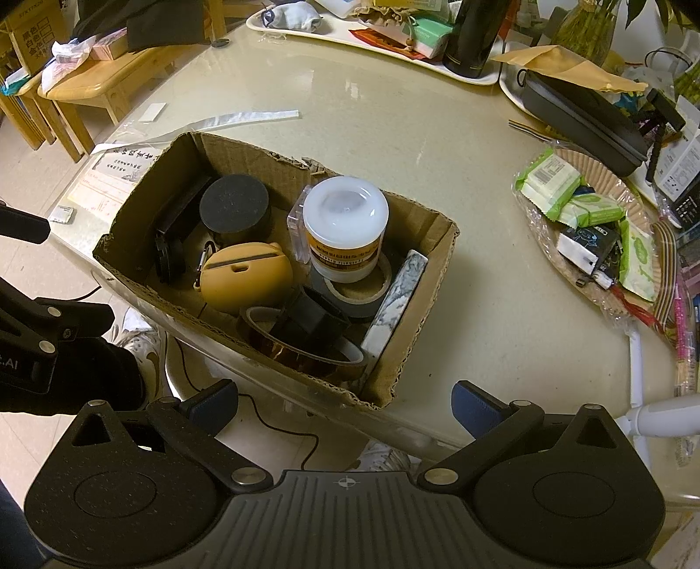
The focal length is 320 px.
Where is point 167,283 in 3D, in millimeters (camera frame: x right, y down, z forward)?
(-148, -17, 243)

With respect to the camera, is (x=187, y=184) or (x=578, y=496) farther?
(x=187, y=184)

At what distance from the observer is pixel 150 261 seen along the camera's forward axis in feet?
0.803

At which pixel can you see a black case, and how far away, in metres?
(582,117), 0.286 metres

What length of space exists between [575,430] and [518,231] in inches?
11.38

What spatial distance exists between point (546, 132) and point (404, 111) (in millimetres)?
219

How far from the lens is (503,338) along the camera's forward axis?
26.8cm

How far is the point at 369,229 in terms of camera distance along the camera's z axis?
19.5cm

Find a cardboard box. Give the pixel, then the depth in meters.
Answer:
(131, 262), 0.221 meters

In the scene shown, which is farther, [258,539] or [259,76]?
[259,76]

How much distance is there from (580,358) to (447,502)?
0.309m

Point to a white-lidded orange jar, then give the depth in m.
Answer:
(345,228), 0.196 m

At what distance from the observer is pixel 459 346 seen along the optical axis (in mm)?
263

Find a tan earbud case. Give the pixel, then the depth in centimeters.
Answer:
(246,275), 22.0 centimeters

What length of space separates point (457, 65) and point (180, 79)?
40.8 centimetres

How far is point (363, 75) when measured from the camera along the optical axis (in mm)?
367

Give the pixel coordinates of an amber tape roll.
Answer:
[302,350]

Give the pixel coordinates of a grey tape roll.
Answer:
[354, 293]

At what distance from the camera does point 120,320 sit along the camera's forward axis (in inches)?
20.09

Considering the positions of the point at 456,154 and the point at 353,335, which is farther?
the point at 456,154

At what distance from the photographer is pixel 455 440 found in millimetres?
238

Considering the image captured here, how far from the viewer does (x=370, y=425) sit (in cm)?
24.2

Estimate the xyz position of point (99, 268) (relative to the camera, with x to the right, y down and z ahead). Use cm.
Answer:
(-24.4, -3.5, 25.7)
